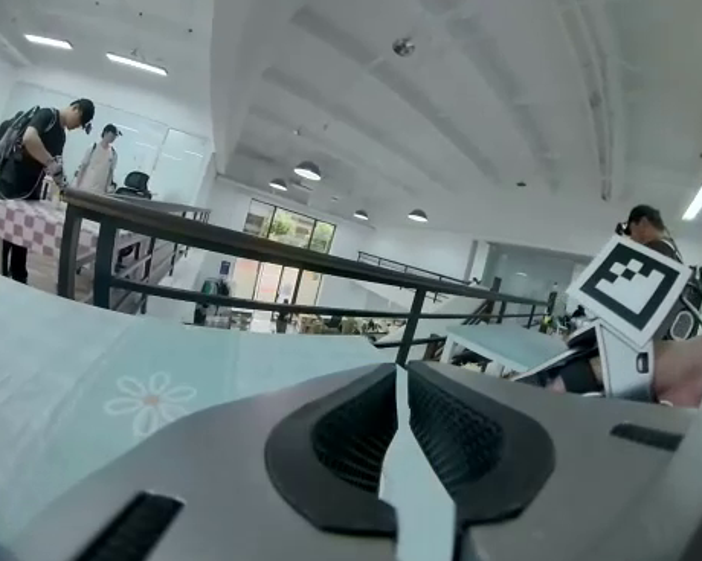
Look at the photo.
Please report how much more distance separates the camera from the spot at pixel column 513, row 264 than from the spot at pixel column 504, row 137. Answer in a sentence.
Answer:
The gap is 2.09 m.
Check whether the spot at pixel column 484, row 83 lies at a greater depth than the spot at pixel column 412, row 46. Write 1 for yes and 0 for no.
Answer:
1
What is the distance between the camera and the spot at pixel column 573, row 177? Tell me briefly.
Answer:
2.94 m or so.
